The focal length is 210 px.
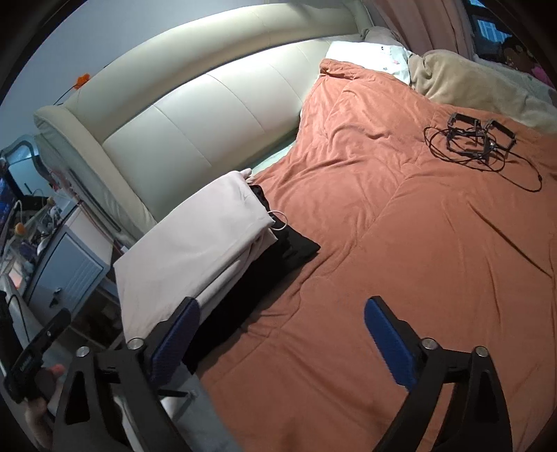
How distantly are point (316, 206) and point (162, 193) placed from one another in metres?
0.571

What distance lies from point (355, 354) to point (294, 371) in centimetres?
7.2

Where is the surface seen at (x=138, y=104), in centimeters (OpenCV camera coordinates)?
(-50.6, -47.6, 51.5)

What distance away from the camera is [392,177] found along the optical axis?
1.256 feet

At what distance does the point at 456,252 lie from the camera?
231mm

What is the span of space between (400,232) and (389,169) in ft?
0.601

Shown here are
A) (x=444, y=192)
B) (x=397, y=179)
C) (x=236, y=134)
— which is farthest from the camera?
(x=236, y=134)

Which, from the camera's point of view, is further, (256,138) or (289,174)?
(256,138)

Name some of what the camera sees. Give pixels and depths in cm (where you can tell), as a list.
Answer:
- orange duvet [400, 243]: 28.2 cm
- pink garment [195, 239]
- folded black garment [274, 257]: 34.8 cm

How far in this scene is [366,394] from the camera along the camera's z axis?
16.7 cm

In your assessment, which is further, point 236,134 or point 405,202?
point 236,134

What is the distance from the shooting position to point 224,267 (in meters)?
0.309

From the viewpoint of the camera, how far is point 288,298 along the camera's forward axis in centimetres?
28.6

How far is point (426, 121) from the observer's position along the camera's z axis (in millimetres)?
452

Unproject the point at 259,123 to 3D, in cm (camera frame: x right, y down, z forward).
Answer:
(-8.8, -46.9, 77.9)

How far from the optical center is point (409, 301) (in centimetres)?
21.9

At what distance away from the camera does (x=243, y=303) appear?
307 millimetres

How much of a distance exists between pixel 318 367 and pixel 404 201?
303mm
